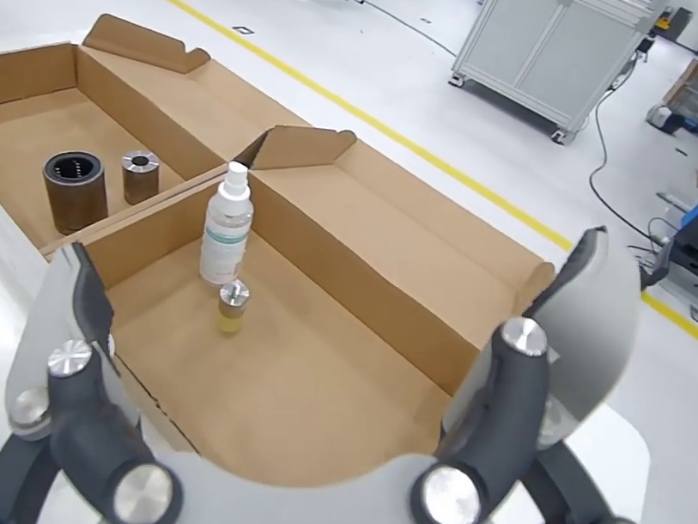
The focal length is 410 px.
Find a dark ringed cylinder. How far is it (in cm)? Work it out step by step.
Location: (75, 190)
Edge pixels: (48, 197), (104, 185)
Apparent size = √((104 − 48)² + (197 − 185)²) = 57 px
Actual size ≈ 5.0 cm
Distance = focal length × actual size / apparent size = 410 × 5.0 / 57 = 36.0 cm
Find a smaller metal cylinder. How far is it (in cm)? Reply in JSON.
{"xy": [138, 175], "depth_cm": 43.6}
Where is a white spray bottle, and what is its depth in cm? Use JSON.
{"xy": [227, 234], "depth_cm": 36.9}
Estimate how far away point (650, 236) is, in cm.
212.7
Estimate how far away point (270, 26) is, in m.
2.846
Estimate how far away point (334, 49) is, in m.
2.859
